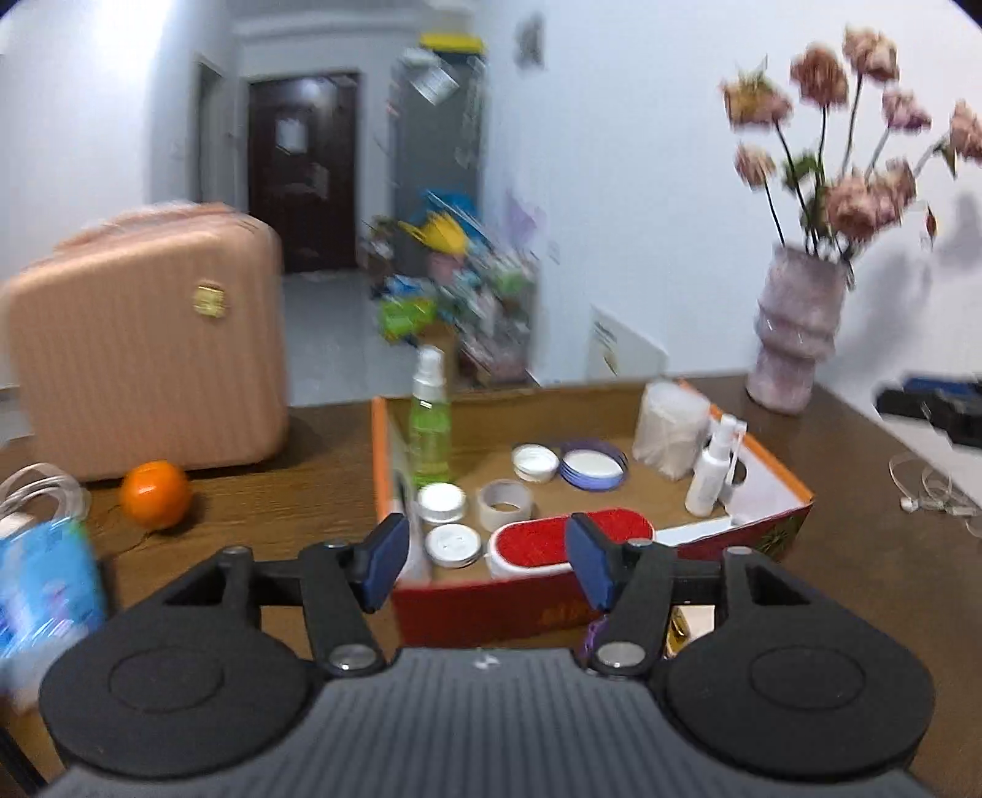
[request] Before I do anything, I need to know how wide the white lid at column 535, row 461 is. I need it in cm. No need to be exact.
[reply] I'd put it at 5 cm.
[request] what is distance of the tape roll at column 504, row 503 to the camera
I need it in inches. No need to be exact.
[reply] 15 in from the camera.
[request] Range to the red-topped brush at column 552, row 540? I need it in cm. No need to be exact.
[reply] Somewhere near 32 cm.
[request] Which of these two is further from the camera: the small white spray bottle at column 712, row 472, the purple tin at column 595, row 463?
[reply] The purple tin is deeper.
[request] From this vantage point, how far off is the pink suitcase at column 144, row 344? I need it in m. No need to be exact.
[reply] That's 0.31 m.
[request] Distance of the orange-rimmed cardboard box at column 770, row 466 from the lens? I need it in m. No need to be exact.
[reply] The depth is 0.35 m.
